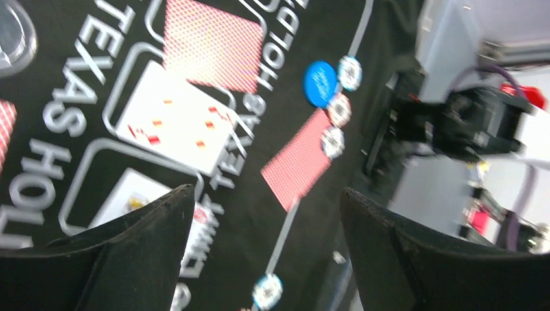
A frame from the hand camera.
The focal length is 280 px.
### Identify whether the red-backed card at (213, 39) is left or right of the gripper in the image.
left

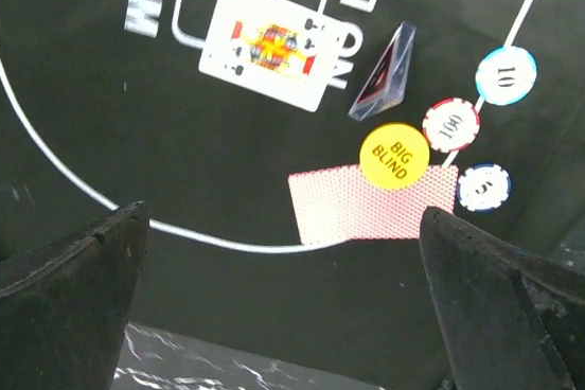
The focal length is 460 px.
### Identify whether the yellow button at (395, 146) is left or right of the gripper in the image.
right

